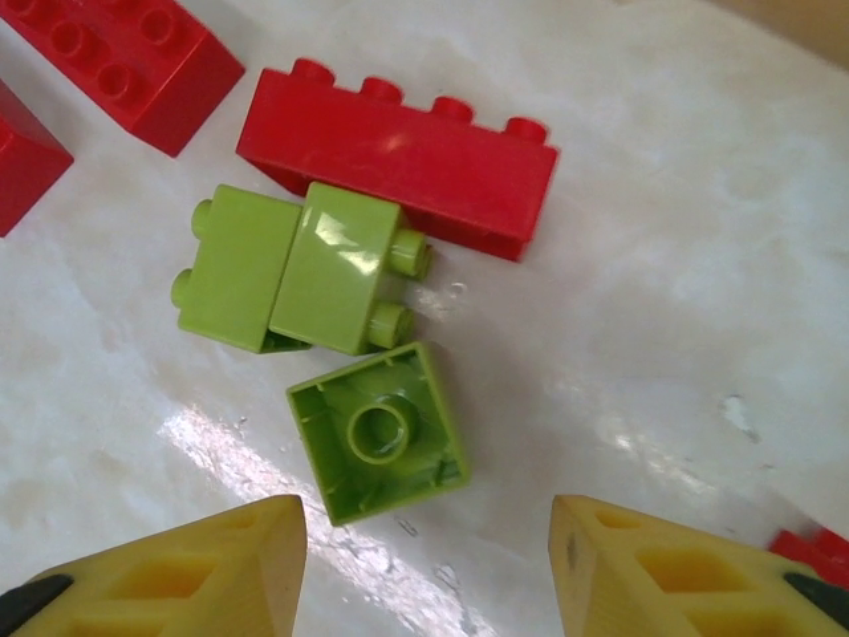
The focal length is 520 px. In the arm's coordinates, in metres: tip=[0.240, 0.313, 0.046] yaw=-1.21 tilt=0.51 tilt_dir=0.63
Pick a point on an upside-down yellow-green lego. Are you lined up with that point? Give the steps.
Upside-down yellow-green lego: pixel (377, 430)
Going straight down, the gripper lands at: (439, 494)
Error right in the picture ≈ -0.017 m
Error up in the picture ≈ 0.012 m
Picture right, in the arm's axes = (cos(yaw), sin(yaw)) = (cos(-1.21), sin(-1.21)) = (0.353, -0.936)
Picture up, in the arm's axes = (-sin(yaw), cos(yaw)) = (0.936, 0.353)
Move = error right · picture right + error up · picture up = -0.017 · (0.353, -0.936) + 0.012 · (0.936, 0.353) = (0.005, 0.020) m
New position = tip + move = (0.240, 0.313) + (0.005, 0.020) = (0.245, 0.333) m
Distance to move = √(0.005² + 0.020²) = 0.021 m
Lined up (within 0.02 m)? 0.021 ≥ 0.02, so no
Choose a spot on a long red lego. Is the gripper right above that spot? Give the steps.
Long red lego: pixel (398, 159)
Going straight down, the gripper lands at: (439, 494)
Error right in the picture ≈ -0.007 m
Error up in the picture ≈ 0.068 m
Picture right, in the arm's axes = (cos(yaw), sin(yaw)) = (cos(-1.21), sin(-1.21)) = (0.353, -0.936)
Picture up, in the arm's axes = (-sin(yaw), cos(yaw)) = (0.936, 0.353)
Move = error right · picture right + error up · picture up = -0.007 · (0.353, -0.936) + 0.068 · (0.936, 0.353) = (0.061, 0.031) m
New position = tip + move = (0.240, 0.313) + (0.061, 0.031) = (0.301, 0.344) m
Distance to move = √(0.061² + 0.031²) = 0.068 m
Lined up (within 0.02 m)? 0.068 ≥ 0.02, so no
